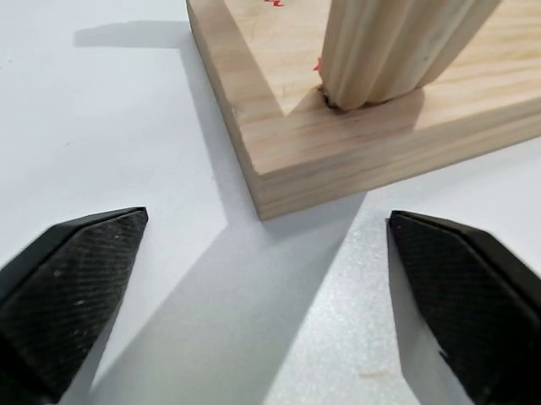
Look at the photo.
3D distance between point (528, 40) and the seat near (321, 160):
13 centimetres
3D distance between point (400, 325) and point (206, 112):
13 centimetres
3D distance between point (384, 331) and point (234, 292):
5 centimetres
